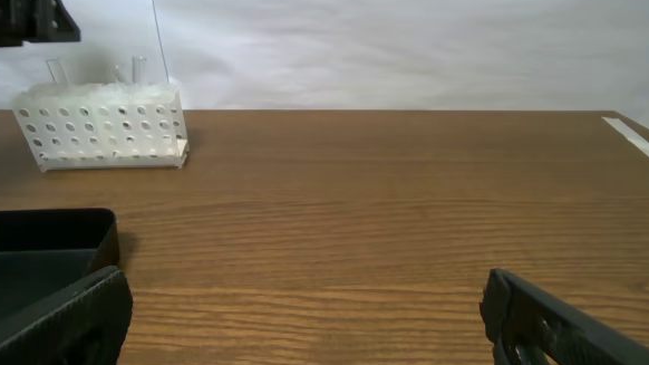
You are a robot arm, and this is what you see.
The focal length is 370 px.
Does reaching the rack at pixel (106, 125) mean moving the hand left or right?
left
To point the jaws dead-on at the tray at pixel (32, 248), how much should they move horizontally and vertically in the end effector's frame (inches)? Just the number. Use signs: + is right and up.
(-10.1, -5.6)
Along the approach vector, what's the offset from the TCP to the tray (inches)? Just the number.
7.4
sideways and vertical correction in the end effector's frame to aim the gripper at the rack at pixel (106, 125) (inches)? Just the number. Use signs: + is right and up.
(-9.6, -3.0)
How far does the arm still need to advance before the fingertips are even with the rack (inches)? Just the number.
13.2
